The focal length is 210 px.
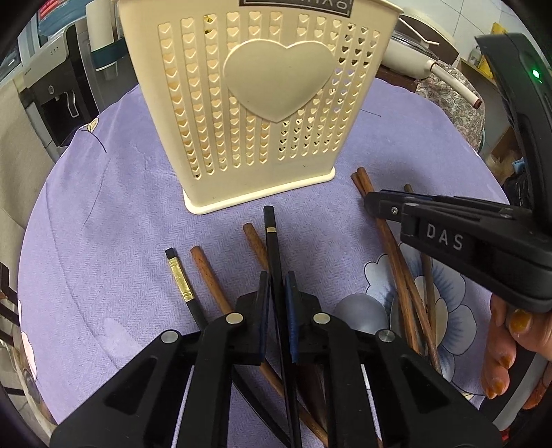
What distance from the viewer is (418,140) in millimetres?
237

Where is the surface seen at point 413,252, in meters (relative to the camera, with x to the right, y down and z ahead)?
(0.117, 0.025, 0.151)

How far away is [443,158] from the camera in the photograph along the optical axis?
222 millimetres

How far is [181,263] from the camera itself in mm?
135

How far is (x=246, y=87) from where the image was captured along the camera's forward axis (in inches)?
3.33

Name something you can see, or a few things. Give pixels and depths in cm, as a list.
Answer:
- purple cloth (104, 214): 14.7 cm
- black chopstick (271, 234): 14.1 cm

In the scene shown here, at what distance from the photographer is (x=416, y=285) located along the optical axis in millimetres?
137

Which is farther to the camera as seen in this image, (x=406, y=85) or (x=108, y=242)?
(x=406, y=85)

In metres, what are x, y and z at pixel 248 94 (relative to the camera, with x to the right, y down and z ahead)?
(-0.013, -0.062, 0.089)

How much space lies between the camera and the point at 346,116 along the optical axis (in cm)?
12.6

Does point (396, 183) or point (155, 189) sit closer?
point (155, 189)

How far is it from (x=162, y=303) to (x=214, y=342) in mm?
81

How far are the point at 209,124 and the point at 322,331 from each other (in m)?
0.108

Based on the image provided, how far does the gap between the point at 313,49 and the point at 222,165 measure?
0.087 meters

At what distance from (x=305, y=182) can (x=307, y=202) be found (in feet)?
0.061

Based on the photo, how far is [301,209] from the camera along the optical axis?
0.165 meters

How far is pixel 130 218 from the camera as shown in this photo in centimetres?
14.7
